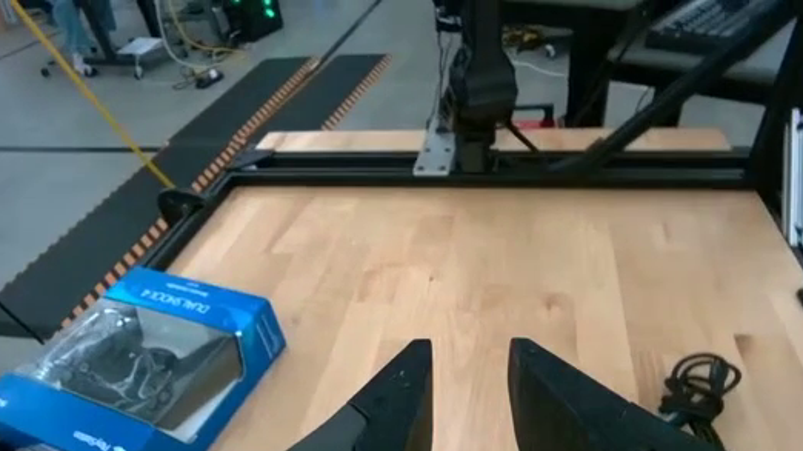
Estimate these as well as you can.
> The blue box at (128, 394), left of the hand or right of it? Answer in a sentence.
The blue box is positioned to the gripper's left.
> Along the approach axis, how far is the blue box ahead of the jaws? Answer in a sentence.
The forward offset of the blue box from the gripper's fingertips along the gripper's axis is 9.5 inches.
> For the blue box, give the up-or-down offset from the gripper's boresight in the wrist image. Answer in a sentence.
In the tool frame, the up-or-down offset from the tool line to the blue box is 6.4 inches down.
